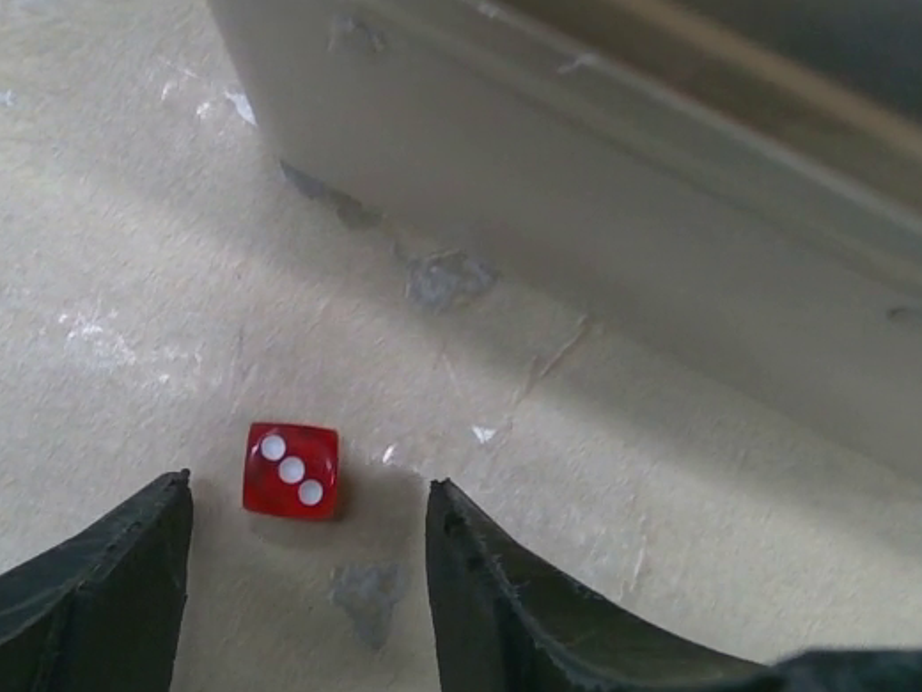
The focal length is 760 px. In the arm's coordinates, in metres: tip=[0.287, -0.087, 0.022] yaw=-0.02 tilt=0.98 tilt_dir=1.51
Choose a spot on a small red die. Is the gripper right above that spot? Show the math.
Small red die: at (291, 449)
Spot straight below the gripper: (307, 497)
Error right in the image: about -0.004 m
Error up in the image: about 0.009 m
Image right, in the arm's axes = (cos(yaw), sin(yaw)) = (cos(-0.02), sin(-0.02)) = (1.000, -0.020)
Image up, in the arm's axes = (-sin(yaw), cos(yaw)) = (0.020, 1.000)
Move = error right * image right + error up * image up = -0.004 * (1.000, -0.020) + 0.009 * (0.020, 1.000) = (-0.004, 0.009) m
Target = tip + move = (0.287, -0.087) + (-0.004, 0.009) = (0.283, -0.078) m
Length of the move = sqrt((-0.004)^2 + 0.009^2) = 0.010 m
Lined up (within 0.02 m)? 0.010 < 0.02, so yes
